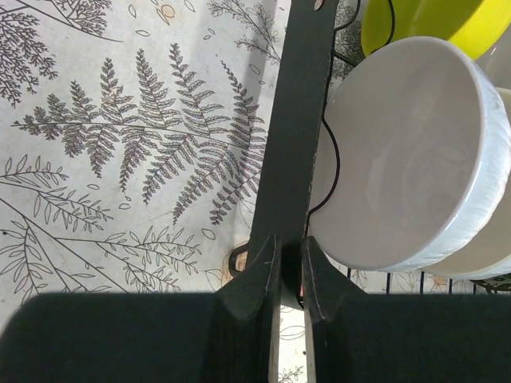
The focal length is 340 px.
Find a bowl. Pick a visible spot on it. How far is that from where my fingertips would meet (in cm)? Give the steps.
Where the fingertips would meet: pixel (294, 238), depth ~ 14.9 cm
Bowl: pixel (416, 116), depth ~ 16.2 cm
Forward = object depth - fingertip depth = 16.2 - 14.9 = 1.3 cm
Right of the fingertips ~ 5.8 cm
Down from the fingertips ~ -5.6 cm
Distance = sqrt(forward**2 + right**2 + down**2) = sqrt(1.3**2 + 5.8**2 + (-5.6)**2) = 8.2 cm
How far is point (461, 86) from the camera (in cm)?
14.3
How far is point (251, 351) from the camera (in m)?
0.052
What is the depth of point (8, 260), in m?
0.147
